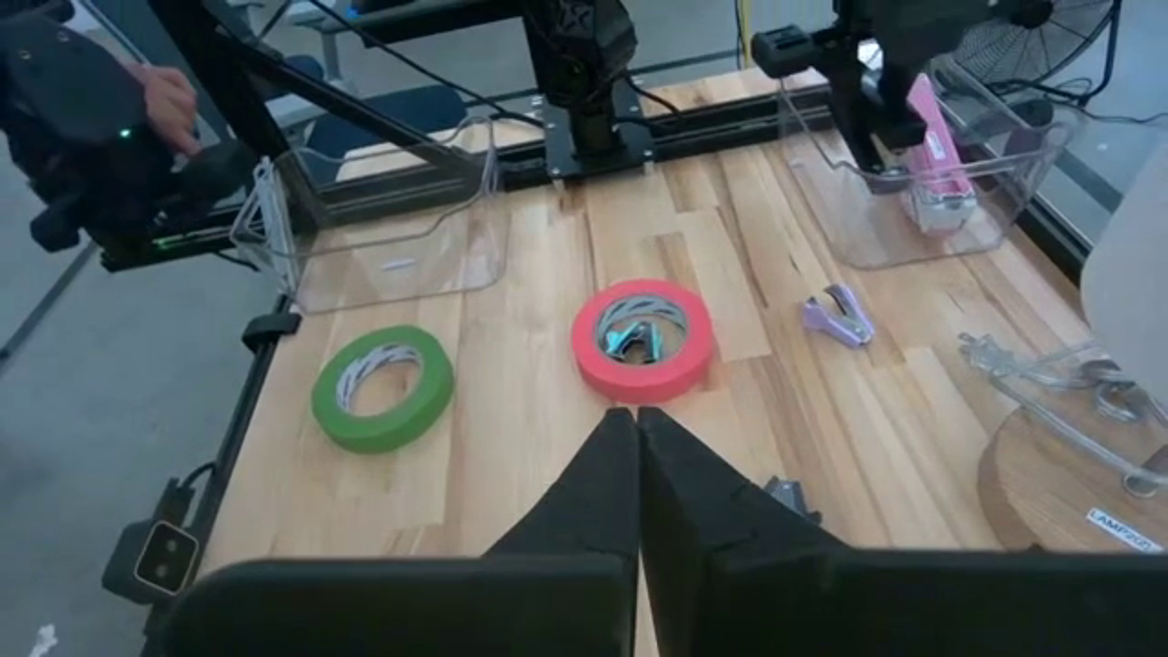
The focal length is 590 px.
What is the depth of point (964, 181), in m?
0.471
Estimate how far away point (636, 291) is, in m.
0.532
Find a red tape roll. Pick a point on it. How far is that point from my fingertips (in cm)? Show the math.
Where the fingertips would meet: pixel (636, 432), depth ≈ 10.9 cm
Red tape roll: pixel (634, 384), depth ≈ 46.7 cm
Ahead = object depth - fingertip depth = 46.7 - 10.9 = 35.8 cm
Right of the fingertips ≈ 3.3 cm
Down from the fingertips ≈ 2.3 cm
Total distance = sqrt(ahead^2 + right^2 + down^2) = sqrt(35.8^2 + 3.3^2 + 2.3^2) = 36.0 cm
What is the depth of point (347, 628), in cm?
3.6
